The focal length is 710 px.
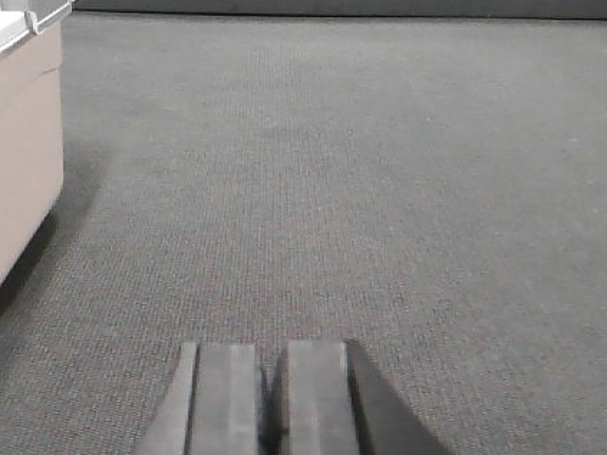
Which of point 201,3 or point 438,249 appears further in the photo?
point 201,3

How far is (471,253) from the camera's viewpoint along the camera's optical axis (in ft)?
1.375

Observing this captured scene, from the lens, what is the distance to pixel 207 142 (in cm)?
56.0

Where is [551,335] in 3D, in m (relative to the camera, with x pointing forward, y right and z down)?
(0.352, 0.119, 0.051)

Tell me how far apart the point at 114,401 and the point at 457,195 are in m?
0.281

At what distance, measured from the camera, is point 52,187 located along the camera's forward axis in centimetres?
41.0

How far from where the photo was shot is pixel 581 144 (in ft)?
1.898

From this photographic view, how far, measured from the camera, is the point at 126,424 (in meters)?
0.282

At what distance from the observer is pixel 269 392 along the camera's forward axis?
0.102 m

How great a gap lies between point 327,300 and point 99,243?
143 mm

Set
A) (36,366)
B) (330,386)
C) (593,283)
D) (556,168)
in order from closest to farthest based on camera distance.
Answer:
(330,386), (36,366), (593,283), (556,168)

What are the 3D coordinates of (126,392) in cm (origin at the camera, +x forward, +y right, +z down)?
(29.8, -7.4, 7.0)

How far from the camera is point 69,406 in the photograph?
11.39 inches

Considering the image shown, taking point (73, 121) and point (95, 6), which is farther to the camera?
point (95, 6)

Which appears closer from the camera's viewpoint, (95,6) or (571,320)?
(571,320)

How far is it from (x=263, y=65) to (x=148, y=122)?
218 millimetres

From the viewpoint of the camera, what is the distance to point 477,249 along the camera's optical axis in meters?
0.423

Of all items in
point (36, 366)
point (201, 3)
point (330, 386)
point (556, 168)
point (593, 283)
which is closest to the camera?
point (330, 386)

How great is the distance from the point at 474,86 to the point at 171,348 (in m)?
0.489

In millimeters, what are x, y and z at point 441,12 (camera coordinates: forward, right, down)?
(984, 190, -299)

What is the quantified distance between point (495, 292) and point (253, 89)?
38.4 cm

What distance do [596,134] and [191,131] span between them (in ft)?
1.095

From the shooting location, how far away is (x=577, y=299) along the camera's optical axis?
380 mm
